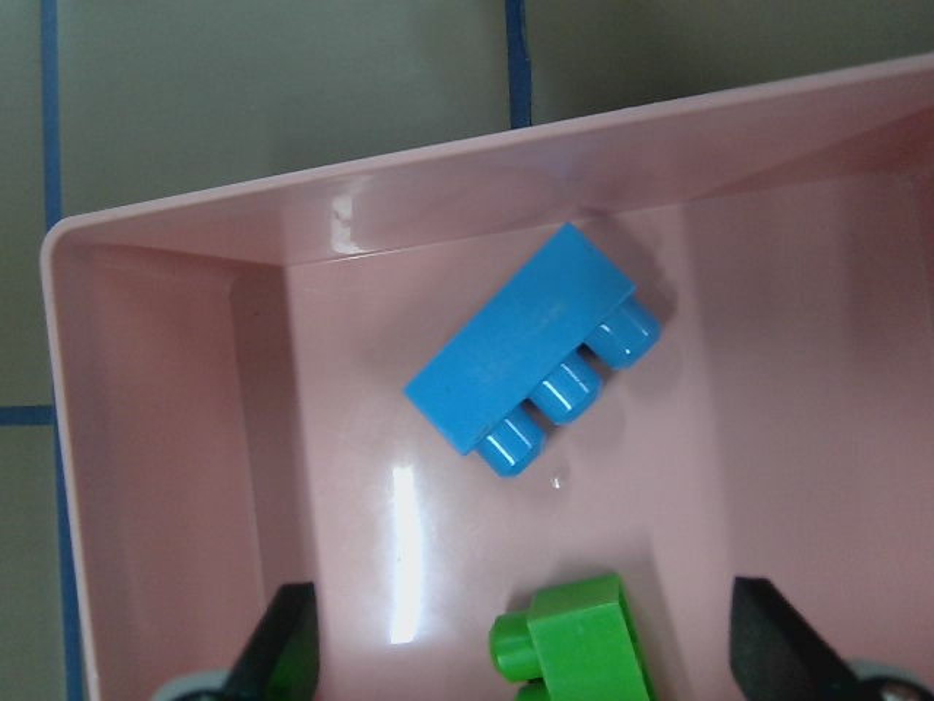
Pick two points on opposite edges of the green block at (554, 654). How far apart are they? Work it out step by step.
Real size ≈ 5.8 cm
Opposite edges: (497, 667), (635, 636)
Size in the image = √((635 - 497)² + (667 - 636)²) = 141 px
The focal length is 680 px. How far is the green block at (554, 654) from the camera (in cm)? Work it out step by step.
Distance = focal length · real size / size in the image = 680 · 5.8 / 141 = 28.0 cm
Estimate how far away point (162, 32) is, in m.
0.344
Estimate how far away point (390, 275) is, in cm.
31.5
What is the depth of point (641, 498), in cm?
29.3
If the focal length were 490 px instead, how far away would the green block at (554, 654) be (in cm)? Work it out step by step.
Distance = focal length · real size / size in the image = 490 · 5.8 / 141 = 20.2 cm
